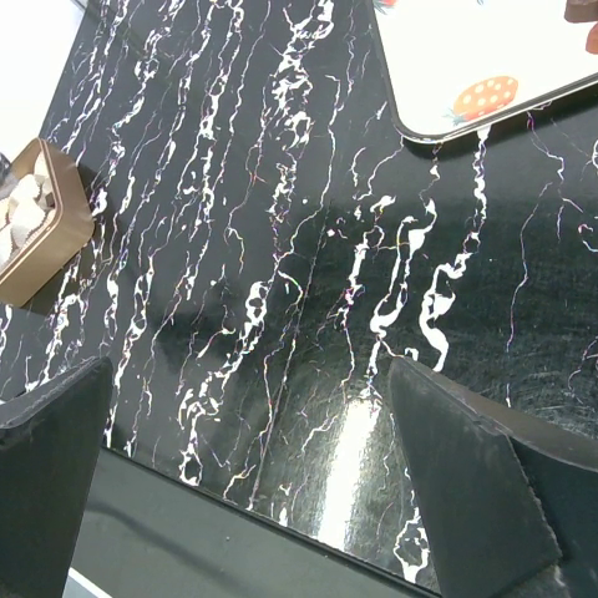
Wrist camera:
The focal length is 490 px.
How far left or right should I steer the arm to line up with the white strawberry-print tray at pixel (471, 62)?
0.192 m right.
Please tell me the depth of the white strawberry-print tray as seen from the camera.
About 0.420 m.
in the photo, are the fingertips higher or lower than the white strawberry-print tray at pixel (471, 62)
Lower.
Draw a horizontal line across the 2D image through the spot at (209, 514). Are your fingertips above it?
Yes.
